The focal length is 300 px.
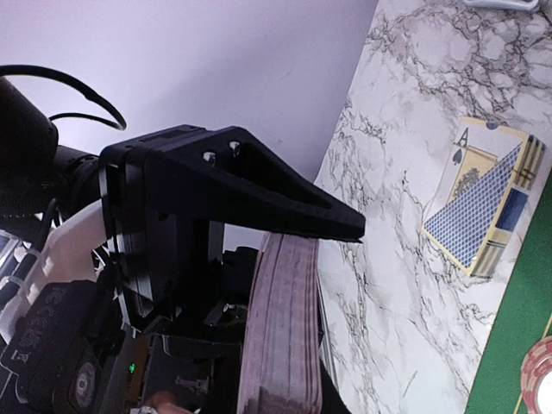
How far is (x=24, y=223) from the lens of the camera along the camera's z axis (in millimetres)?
157

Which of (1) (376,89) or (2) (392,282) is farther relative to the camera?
(1) (376,89)

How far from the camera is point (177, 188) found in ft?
0.317

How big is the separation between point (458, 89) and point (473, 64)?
0.087 feet

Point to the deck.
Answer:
[280,328]

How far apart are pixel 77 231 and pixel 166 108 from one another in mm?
472

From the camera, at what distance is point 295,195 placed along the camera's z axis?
0.399 feet

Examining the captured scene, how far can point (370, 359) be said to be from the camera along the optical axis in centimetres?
25.5

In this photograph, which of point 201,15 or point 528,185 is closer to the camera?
point 528,185

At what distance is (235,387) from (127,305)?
8.9cm

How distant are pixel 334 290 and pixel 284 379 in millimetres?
336

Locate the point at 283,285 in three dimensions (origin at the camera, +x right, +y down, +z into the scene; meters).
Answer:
(0.004, 0.025, 0.089)

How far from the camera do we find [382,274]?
27.6 centimetres

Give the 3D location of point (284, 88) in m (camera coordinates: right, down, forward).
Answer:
(0.027, -0.207, 0.502)

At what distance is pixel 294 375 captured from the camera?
0.065 meters

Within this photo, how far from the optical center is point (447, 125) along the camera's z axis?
214 millimetres

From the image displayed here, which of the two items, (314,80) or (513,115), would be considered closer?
(513,115)

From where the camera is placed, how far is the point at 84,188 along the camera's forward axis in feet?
0.440
